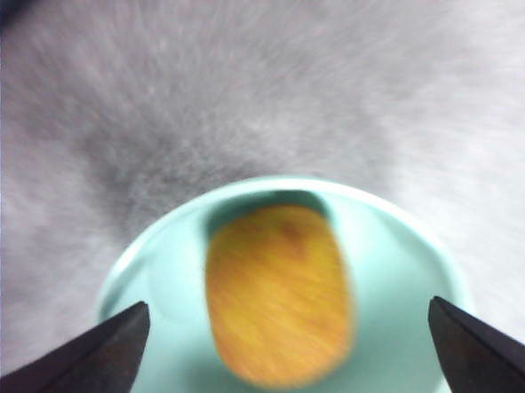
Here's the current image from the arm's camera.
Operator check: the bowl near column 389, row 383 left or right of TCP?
Right

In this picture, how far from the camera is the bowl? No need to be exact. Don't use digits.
One hundred sixty-seven millimetres

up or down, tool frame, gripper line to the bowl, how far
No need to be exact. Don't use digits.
Down fifty-three millimetres

